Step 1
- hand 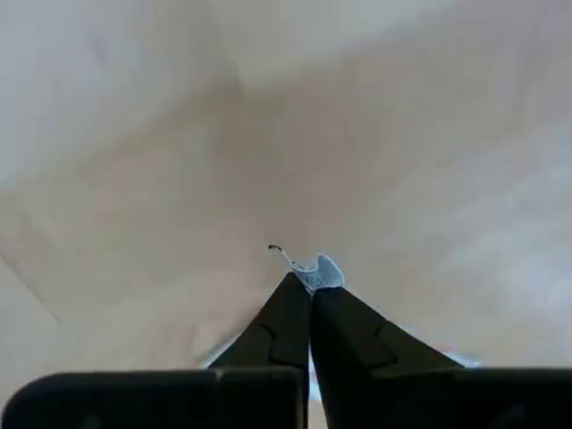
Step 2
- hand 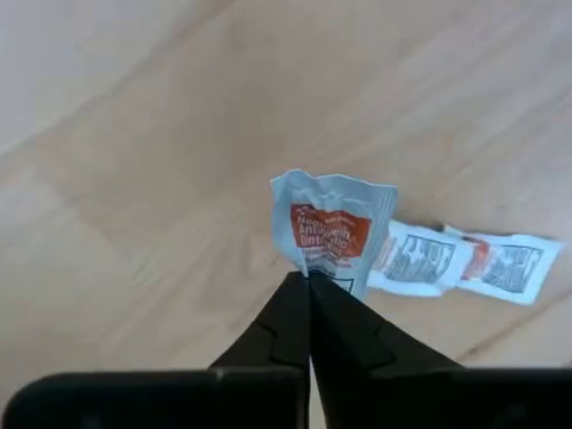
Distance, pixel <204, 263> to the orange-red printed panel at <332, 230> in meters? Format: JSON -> {"result_m": 0.06}
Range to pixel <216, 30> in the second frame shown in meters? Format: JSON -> {"result_m": 0.12}
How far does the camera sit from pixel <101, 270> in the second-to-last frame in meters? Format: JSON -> {"result_m": 0.13}
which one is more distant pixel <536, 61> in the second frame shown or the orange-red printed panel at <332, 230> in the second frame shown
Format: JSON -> {"result": "pixel <536, 61> in the second frame shown"}
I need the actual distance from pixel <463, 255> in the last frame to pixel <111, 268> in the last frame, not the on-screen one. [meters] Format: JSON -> {"result_m": 0.14}
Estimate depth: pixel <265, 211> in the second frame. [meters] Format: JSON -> {"result_m": 0.15}
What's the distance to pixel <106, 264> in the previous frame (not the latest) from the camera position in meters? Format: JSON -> {"result_m": 0.13}
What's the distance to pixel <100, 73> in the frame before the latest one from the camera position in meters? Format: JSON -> {"result_m": 0.10}
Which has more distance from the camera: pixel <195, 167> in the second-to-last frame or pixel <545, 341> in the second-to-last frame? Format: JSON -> {"result": "pixel <545, 341> in the second-to-last frame"}
